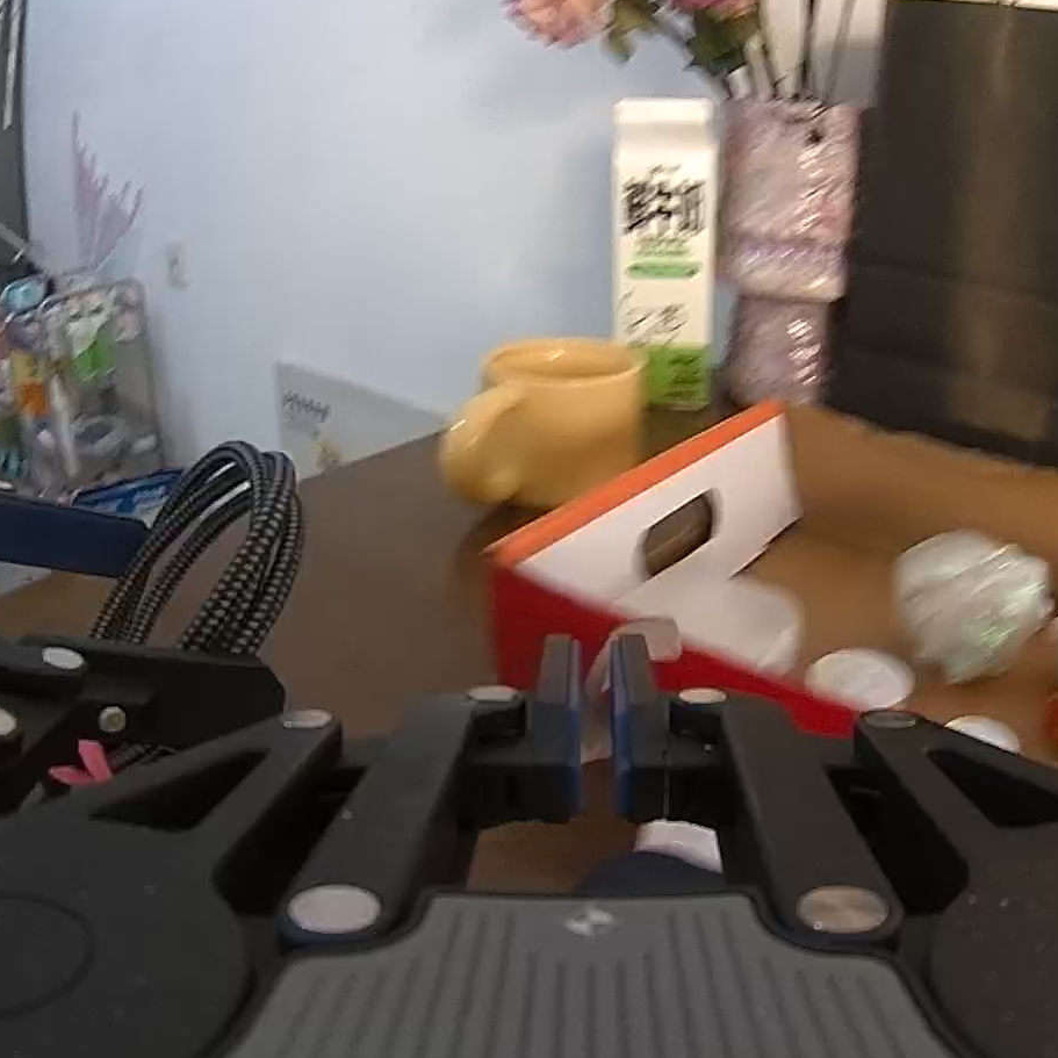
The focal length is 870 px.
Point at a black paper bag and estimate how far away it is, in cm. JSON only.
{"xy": [1031, 251], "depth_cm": 51.0}
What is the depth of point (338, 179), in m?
1.131
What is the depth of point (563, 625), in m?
0.275
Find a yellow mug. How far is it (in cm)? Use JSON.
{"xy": [554, 424], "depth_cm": 47.3}
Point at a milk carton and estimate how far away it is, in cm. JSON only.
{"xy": [663, 141], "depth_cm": 60.8}
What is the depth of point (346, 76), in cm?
107.2
